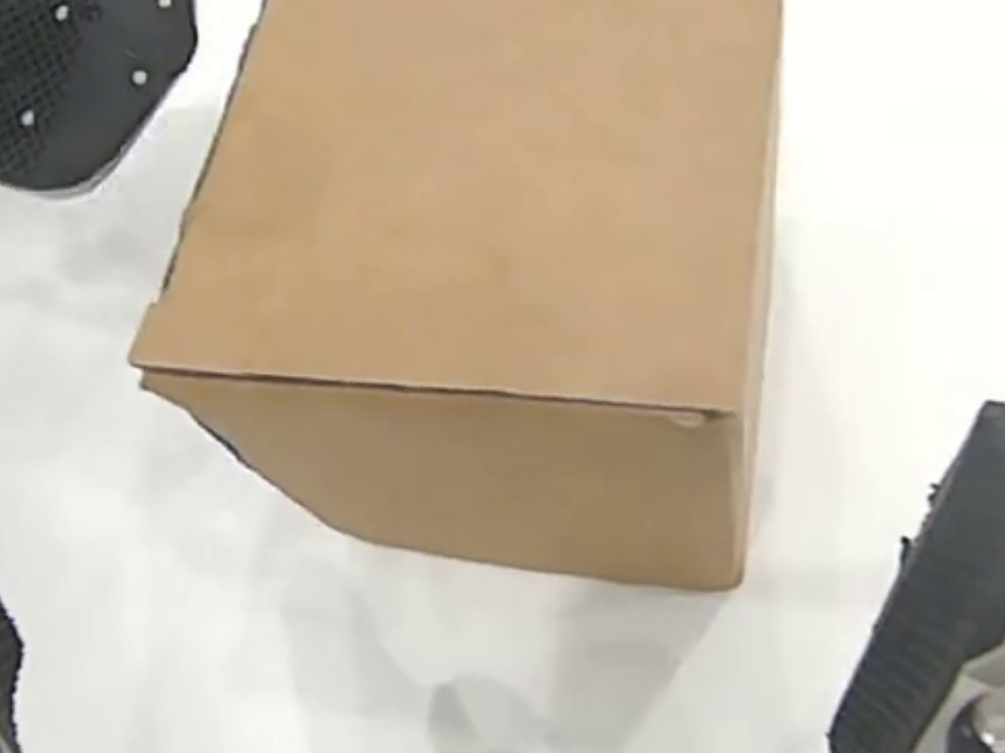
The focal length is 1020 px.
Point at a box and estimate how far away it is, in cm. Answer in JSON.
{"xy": [469, 279], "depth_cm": 13.3}
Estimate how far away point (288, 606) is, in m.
0.21
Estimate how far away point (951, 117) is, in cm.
22.4
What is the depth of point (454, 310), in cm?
13.2
